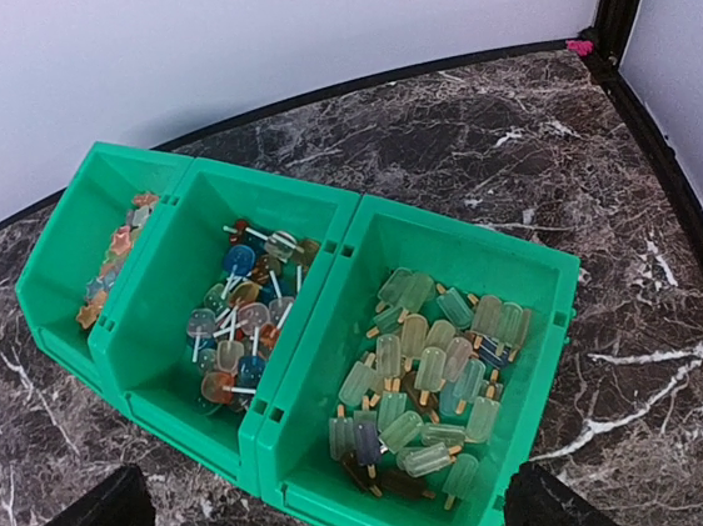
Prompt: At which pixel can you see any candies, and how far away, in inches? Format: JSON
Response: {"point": [420, 376], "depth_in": 10}

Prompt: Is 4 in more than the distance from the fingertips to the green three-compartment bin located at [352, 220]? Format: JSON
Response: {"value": false}

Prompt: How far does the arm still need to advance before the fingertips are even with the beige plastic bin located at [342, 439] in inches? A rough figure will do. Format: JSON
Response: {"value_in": null}

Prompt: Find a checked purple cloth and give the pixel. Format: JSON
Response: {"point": null}

